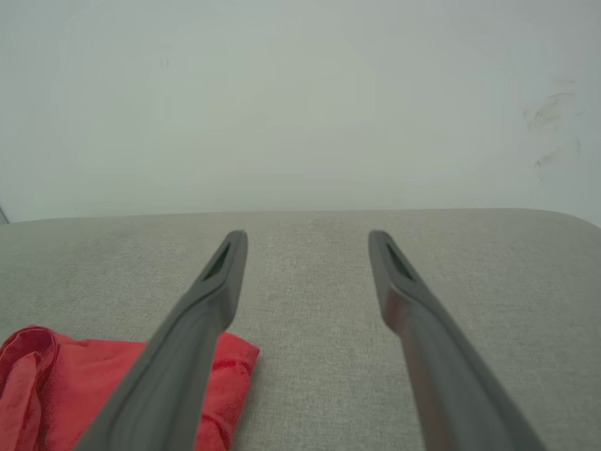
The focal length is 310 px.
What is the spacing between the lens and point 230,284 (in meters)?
0.09

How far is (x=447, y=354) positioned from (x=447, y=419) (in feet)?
0.04

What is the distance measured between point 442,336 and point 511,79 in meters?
0.64

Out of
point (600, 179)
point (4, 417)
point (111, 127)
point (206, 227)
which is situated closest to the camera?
point (4, 417)

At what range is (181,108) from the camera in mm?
656

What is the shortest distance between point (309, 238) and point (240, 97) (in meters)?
0.39

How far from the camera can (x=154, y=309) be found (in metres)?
0.30

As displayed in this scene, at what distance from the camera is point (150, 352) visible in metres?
0.06

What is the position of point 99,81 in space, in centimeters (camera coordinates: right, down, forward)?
(-44.4, -32.0, 66.0)

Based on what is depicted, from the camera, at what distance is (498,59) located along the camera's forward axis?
0.52 meters

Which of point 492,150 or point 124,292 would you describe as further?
point 492,150

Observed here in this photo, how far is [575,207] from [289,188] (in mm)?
602

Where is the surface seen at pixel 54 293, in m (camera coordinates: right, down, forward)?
(-0.279, 0.077, 0.341)

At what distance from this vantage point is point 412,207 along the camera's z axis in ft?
2.19

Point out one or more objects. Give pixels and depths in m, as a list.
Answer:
- garment (61,382): 0.209 m

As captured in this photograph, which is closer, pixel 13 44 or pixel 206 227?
pixel 206 227

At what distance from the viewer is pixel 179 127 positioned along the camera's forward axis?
2.220 ft

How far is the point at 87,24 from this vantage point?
0.61 m
